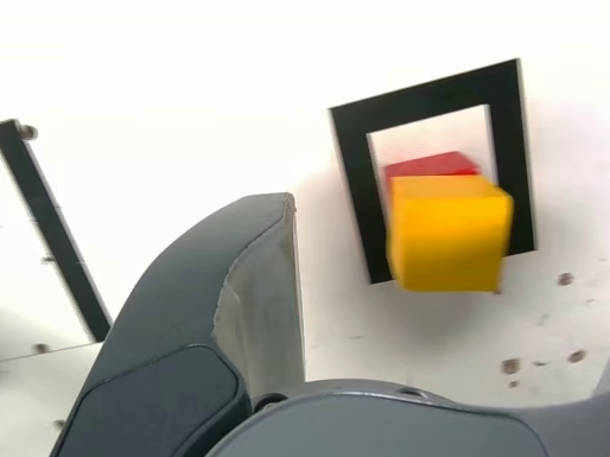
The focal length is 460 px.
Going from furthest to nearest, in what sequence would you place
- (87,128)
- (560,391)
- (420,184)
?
(560,391), (87,128), (420,184)

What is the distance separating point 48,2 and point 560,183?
28.7 centimetres

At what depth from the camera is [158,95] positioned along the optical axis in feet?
0.815

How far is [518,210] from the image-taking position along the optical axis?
0.261 m

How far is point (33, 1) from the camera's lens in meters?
0.235

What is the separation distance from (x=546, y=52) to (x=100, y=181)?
0.813ft

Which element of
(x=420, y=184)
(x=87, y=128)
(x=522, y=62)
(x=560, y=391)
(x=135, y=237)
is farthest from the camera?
(x=560, y=391)

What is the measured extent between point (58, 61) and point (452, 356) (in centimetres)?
28.8

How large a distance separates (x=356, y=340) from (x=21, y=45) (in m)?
0.255

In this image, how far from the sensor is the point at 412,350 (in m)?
0.295

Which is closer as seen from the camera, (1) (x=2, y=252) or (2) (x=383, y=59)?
(2) (x=383, y=59)

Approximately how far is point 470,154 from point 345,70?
8.0 cm

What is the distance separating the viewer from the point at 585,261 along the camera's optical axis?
269 mm

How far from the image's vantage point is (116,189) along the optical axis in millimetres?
267

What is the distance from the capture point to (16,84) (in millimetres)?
250

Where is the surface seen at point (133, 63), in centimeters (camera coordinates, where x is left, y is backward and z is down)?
(9.1, -24.4, -8.7)

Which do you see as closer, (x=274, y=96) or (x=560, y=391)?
(x=274, y=96)

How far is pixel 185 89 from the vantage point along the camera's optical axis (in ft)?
0.810

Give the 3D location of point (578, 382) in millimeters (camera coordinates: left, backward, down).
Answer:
(-175, -297, 99)

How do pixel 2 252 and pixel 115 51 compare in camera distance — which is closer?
pixel 115 51

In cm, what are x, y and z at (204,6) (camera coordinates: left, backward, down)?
(5.0, -23.3, -11.1)

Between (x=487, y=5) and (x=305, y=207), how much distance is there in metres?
0.135

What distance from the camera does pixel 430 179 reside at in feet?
0.684
